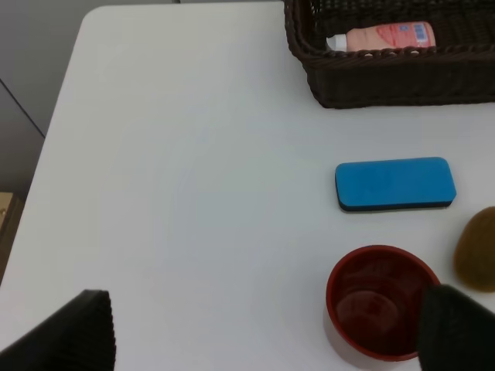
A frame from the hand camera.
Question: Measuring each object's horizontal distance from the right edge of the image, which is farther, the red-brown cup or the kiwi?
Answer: The red-brown cup.

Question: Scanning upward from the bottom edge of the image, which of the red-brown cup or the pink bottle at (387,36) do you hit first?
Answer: The red-brown cup.

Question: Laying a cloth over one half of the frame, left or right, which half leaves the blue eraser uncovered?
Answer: Left.

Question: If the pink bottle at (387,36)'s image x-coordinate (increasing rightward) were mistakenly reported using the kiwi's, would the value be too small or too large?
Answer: Too large.

